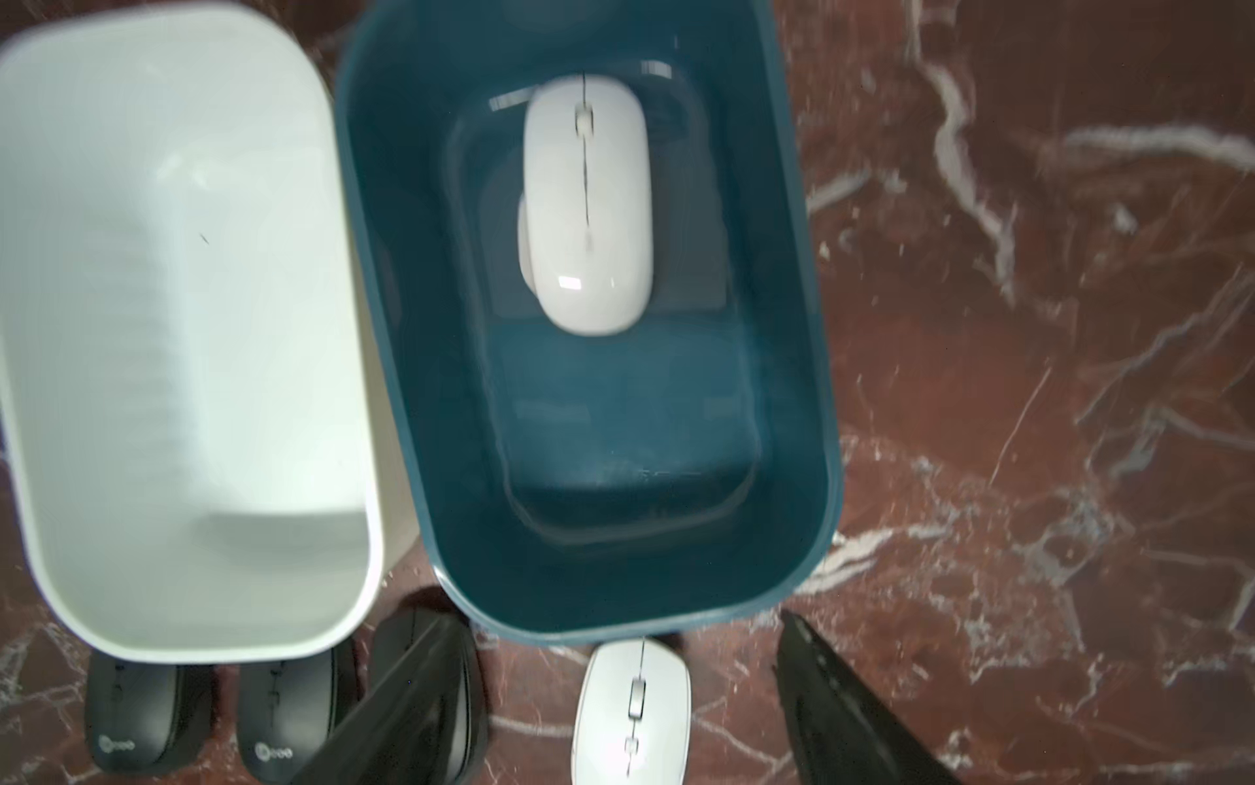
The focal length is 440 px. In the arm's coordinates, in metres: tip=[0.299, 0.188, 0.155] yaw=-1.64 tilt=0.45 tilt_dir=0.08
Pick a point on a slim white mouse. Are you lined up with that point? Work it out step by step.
Slim white mouse: at (587, 205)
Where the gripper would land: (639, 486)
Error right in the image ≈ -0.024 m
Error up in the image ≈ 0.125 m
Image right, in the arm's axes = (cos(yaw), sin(yaw)) = (cos(-1.64), sin(-1.64)) = (-0.069, -0.998)
Image up, in the arm's axes = (-sin(yaw), cos(yaw)) = (0.998, -0.069)
Move = error right * image right + error up * image up = -0.024 * (-0.069, -0.998) + 0.125 * (0.998, -0.069) = (0.126, 0.015) m
Target = tip + move = (0.299, 0.188) + (0.126, 0.015) = (0.425, 0.203) m
Distance to move = sqrt(0.126^2 + 0.015^2) = 0.127 m
Lined up (within 0.02 m)? 0.127 >= 0.02, so no
